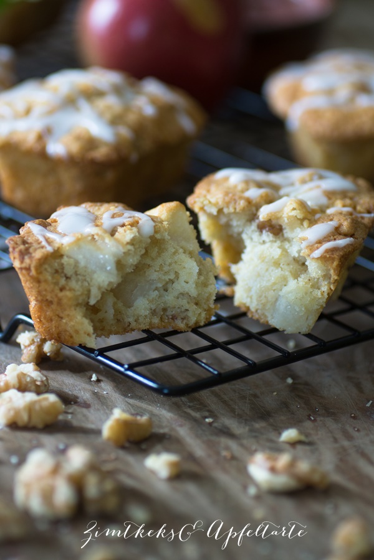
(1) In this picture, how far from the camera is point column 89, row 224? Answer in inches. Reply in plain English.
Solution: Along the camera's viewing axis, point column 89, row 224 is 13.2 inches out.
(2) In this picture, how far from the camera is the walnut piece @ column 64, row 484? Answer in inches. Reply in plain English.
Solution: Along the camera's viewing axis, the walnut piece @ column 64, row 484 is 11.0 inches out.
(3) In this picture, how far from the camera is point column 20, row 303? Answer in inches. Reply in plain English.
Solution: Along the camera's viewing axis, point column 20, row 303 is 15.2 inches out.
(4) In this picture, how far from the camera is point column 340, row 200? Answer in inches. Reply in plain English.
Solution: Along the camera's viewing axis, point column 340, row 200 is 14.5 inches out.
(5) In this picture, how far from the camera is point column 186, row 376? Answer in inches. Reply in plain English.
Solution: Along the camera's viewing axis, point column 186, row 376 is 13.7 inches out.
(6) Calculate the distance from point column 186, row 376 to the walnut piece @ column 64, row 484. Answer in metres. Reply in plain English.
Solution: The estimated distance from the walnut piece @ column 64, row 484 to point column 186, row 376 is 0.079 metres.
